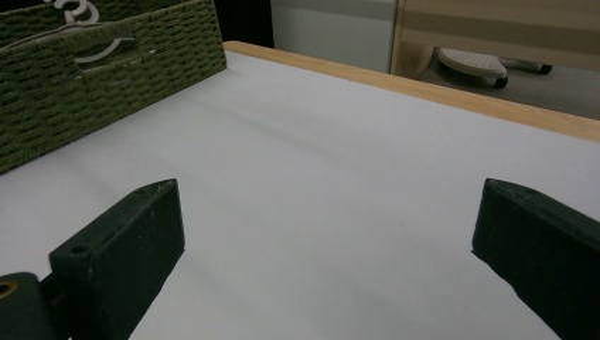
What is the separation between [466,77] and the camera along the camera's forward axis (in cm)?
174.9

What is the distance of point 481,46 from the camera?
1242mm

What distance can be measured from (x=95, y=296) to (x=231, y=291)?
184 mm

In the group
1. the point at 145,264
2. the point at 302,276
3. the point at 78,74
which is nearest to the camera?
the point at 145,264

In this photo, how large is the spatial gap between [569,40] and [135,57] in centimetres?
138.3

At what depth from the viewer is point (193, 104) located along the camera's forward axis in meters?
0.461

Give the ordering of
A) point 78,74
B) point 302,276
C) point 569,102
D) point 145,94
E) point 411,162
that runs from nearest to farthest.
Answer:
1. point 302,276
2. point 411,162
3. point 78,74
4. point 145,94
5. point 569,102

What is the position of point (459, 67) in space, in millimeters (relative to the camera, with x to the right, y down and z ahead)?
(865, -554, 1658)

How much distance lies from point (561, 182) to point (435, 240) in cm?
14.9

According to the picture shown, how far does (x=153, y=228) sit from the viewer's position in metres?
0.075

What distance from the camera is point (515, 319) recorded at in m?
0.199

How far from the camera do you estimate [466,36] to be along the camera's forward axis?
1.255m

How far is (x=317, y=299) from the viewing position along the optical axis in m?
0.219

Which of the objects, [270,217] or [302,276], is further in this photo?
[270,217]

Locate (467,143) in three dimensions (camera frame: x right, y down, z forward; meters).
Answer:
(0.188, -0.029, 0.343)

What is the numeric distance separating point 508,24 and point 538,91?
1.937 ft

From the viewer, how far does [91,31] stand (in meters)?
0.380

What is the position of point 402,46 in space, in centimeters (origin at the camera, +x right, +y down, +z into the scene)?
(48.9, -58.6, 145.4)

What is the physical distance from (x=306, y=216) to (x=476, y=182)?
0.169m

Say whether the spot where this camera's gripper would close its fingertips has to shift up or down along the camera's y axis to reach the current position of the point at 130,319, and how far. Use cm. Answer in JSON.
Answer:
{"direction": "down", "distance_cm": 2.6}

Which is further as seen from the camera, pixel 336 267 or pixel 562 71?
pixel 562 71

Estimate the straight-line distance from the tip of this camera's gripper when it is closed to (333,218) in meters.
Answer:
0.168

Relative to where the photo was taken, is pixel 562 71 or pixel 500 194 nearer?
pixel 500 194

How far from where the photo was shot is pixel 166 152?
0.371 m

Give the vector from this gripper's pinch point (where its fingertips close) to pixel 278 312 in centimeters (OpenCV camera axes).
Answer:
(-2.4, 9.3, 10.2)

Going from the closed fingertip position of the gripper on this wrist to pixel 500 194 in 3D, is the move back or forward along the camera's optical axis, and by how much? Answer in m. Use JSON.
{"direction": "back", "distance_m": 0.030}
